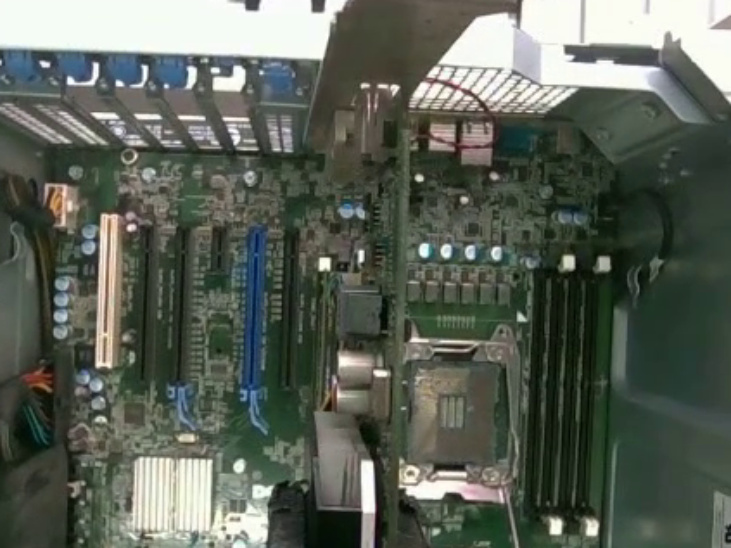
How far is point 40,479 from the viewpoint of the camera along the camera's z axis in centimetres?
31.7

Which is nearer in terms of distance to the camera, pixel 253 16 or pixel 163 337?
pixel 253 16

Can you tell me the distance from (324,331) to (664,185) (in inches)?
7.55

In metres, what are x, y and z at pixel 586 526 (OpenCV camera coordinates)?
(0.122, 0.140, 0.381)

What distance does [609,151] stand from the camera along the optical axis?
1.149ft

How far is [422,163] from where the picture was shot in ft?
1.297

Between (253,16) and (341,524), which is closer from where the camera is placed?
(341,524)

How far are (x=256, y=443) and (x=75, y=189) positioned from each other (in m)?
0.178

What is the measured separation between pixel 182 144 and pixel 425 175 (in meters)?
0.138

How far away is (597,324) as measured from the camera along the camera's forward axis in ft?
1.316

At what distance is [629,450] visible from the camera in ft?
1.246

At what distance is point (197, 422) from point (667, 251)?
0.870 feet

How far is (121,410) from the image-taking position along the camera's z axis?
0.375 m

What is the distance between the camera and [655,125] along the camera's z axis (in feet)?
0.976

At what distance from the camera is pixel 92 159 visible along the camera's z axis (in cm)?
38.1

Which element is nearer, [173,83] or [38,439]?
[173,83]

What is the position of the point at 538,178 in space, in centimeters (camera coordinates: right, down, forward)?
(9.9, -5.4, 40.3)
